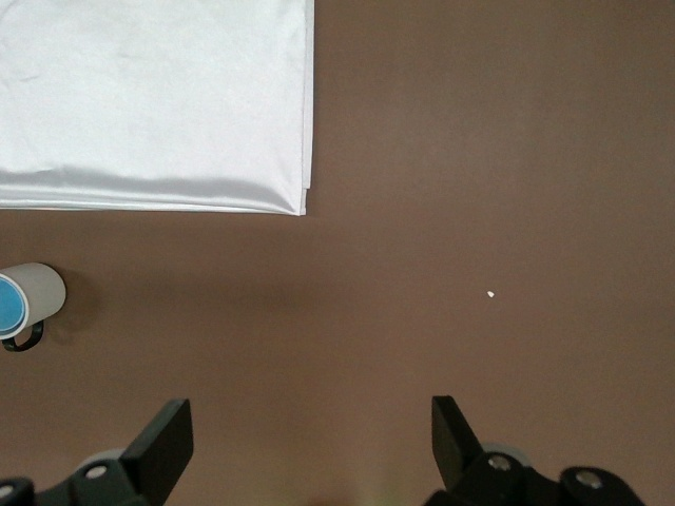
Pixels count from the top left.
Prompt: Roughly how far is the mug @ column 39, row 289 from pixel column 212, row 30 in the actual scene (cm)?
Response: That's roughly 43.2cm.

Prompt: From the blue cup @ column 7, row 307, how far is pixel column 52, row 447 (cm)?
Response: 27.8cm

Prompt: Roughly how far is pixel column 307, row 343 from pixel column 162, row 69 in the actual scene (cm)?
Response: 44.4cm or so.

